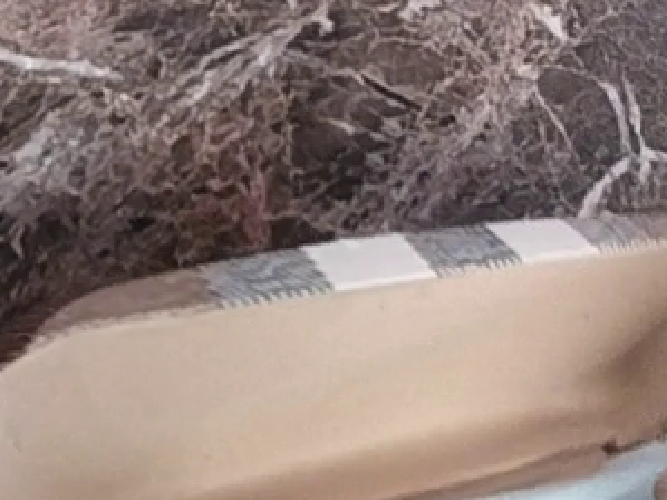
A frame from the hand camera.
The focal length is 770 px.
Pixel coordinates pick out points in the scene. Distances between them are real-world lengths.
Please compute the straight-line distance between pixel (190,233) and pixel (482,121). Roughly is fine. They're about 0.08 metres apart.
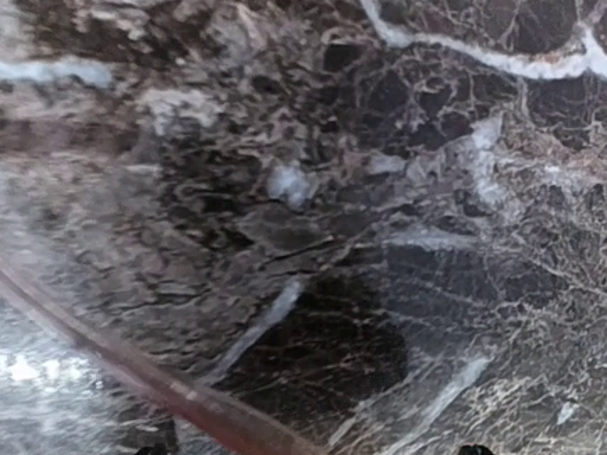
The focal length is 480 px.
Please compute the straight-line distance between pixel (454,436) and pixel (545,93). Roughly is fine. They're about 0.09 metres apart.
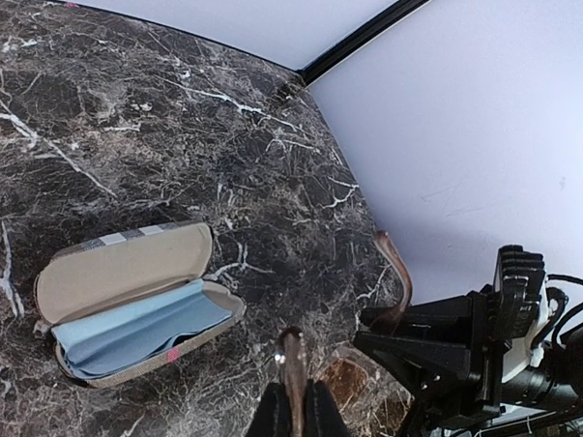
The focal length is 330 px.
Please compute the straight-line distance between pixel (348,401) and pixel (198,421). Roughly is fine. They're about 0.22 metres apart.
